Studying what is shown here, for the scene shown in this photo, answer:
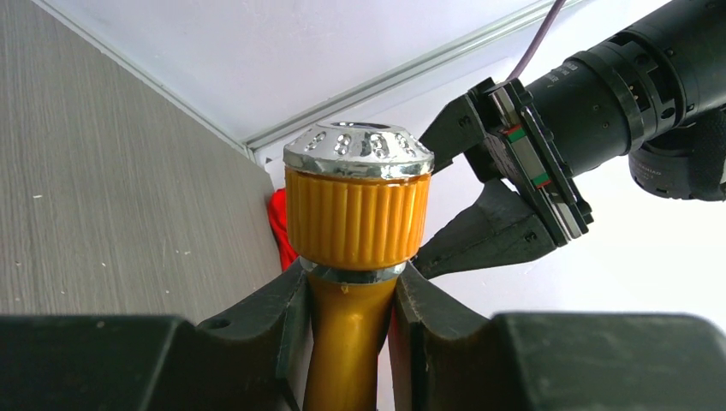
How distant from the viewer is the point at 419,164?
0.284 ft

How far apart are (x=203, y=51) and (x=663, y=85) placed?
1.970 ft

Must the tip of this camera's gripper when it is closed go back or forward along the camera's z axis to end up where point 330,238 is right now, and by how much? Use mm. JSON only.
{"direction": "back", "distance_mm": 63}

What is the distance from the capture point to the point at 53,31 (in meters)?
0.362

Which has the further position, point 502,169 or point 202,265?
point 202,265

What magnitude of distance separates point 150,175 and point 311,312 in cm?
38.8

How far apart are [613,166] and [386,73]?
19.65 inches

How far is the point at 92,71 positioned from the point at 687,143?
515 millimetres

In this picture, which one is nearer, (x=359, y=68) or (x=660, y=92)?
(x=660, y=92)

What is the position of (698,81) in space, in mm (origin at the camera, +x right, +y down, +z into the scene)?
(152, -57, 164)

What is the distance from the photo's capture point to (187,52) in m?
0.577

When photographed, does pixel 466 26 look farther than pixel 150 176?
Yes

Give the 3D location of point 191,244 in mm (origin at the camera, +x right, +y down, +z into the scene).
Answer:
(-198, 41, 436)

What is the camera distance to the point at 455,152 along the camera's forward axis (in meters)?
0.169

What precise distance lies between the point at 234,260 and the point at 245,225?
3.85 inches

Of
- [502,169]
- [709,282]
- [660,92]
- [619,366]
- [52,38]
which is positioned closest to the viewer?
[619,366]

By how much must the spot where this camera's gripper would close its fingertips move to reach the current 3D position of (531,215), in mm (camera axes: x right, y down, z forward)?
(84, -16, 24)

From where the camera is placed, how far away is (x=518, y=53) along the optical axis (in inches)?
31.84

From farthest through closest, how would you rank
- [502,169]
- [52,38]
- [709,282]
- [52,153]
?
[709,282] > [52,38] > [52,153] > [502,169]

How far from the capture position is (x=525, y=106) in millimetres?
161

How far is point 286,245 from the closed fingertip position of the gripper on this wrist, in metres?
0.564

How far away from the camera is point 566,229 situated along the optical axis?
6.69 inches

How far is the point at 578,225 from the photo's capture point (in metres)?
0.170

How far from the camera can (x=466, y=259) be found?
17.9cm

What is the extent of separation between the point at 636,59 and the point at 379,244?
0.548 feet

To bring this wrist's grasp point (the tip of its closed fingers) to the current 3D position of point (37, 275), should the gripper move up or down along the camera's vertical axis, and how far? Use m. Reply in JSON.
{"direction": "down", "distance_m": 0.026}

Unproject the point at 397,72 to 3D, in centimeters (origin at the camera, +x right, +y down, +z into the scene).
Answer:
(8.7, -30.4, 81.6)
